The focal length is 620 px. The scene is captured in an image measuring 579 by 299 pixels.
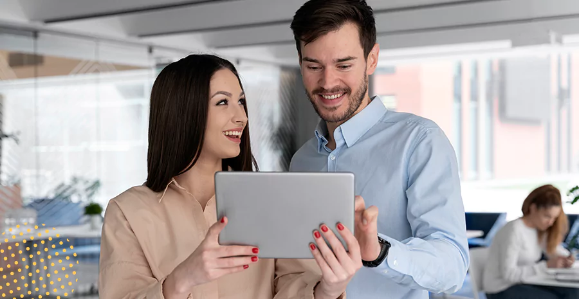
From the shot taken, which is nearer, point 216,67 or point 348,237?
point 348,237

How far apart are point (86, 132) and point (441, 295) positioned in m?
4.34

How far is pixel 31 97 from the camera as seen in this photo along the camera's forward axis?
6.21m

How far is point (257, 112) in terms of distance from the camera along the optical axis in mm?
9234

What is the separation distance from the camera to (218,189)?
4.55 feet

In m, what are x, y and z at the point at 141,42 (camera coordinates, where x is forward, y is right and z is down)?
(7.43, -1.78, -1.28)

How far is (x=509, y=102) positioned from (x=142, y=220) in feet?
22.5

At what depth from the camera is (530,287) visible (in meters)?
4.85

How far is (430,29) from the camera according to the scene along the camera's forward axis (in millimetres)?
6578

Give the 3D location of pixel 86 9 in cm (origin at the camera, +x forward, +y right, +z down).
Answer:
(572, -187, -129)

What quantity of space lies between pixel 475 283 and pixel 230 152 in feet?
13.1

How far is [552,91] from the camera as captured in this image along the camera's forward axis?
6.80 meters

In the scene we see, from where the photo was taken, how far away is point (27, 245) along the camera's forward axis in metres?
6.06

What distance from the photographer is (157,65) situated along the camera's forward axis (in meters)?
7.69

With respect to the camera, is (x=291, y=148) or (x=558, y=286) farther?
(x=291, y=148)

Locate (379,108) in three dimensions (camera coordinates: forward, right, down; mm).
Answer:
(2072, 303, -138)

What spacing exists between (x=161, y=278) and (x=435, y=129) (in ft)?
3.02

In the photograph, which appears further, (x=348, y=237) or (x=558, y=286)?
(x=558, y=286)

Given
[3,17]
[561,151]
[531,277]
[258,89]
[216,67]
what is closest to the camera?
[216,67]

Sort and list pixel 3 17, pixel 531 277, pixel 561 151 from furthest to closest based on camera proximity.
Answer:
pixel 561 151
pixel 3 17
pixel 531 277

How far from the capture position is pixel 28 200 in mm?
6133

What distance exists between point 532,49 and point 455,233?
220 inches

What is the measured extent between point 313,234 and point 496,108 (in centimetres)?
710
